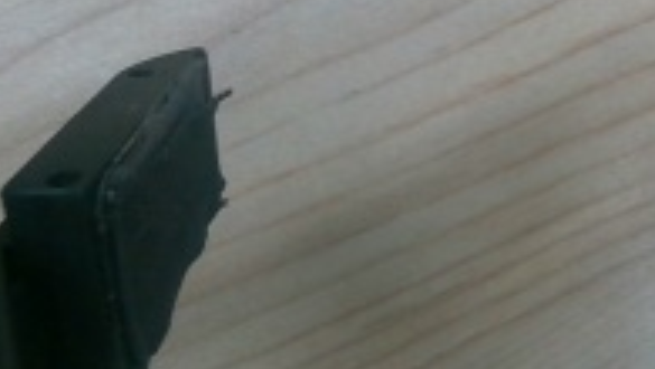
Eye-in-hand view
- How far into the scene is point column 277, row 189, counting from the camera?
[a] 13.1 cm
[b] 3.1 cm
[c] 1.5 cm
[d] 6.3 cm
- [a] 13.1 cm
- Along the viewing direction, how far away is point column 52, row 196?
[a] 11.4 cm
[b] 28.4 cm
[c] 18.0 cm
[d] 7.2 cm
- [d] 7.2 cm
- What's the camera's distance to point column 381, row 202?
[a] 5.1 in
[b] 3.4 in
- [a] 5.1 in
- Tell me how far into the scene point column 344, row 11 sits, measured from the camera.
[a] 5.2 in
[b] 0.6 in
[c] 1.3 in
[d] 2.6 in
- [a] 5.2 in
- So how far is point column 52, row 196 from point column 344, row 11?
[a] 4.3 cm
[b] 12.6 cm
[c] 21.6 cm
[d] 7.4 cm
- [d] 7.4 cm
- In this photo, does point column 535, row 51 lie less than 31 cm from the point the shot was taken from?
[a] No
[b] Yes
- [b] Yes
